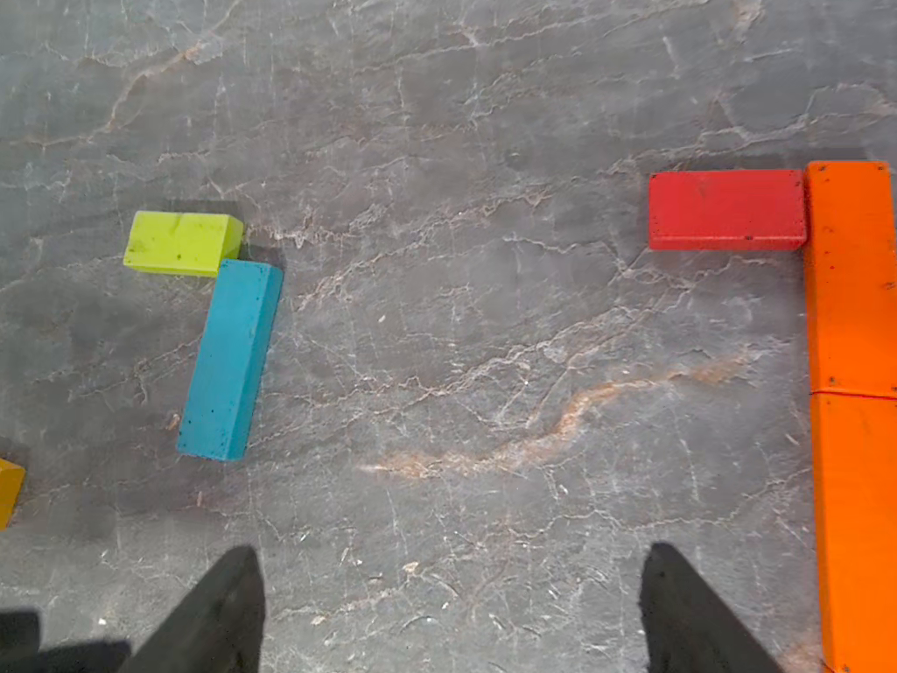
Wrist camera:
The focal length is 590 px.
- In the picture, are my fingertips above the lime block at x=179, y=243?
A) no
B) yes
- A) no
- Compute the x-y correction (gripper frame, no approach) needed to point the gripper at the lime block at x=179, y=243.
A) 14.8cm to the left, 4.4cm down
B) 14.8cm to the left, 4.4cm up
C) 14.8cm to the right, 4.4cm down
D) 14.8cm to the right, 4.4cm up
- A) 14.8cm to the left, 4.4cm down
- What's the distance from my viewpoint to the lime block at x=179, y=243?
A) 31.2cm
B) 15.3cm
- A) 31.2cm
